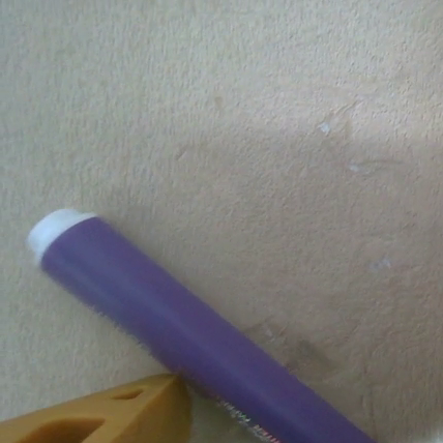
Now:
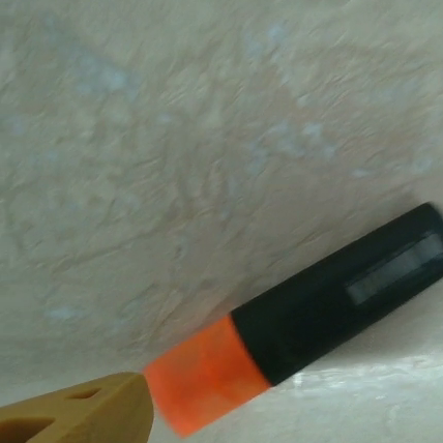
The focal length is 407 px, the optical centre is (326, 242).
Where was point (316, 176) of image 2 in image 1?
out of view
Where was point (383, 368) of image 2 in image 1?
out of view
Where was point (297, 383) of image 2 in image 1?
out of view
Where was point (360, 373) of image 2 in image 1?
out of view
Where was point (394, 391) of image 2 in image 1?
out of view
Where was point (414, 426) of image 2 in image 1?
out of view
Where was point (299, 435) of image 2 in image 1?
out of view
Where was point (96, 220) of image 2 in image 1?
out of view
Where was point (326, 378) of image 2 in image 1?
out of view
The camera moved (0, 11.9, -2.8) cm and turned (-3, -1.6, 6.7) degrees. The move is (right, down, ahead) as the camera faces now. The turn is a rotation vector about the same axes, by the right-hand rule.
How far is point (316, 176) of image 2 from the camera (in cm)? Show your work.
In image 1: out of view, so can't triangulate
Depth ≈ 13.1 cm
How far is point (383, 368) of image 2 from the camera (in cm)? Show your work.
In image 1: out of view, so can't triangulate
Depth ≈ 13.8 cm
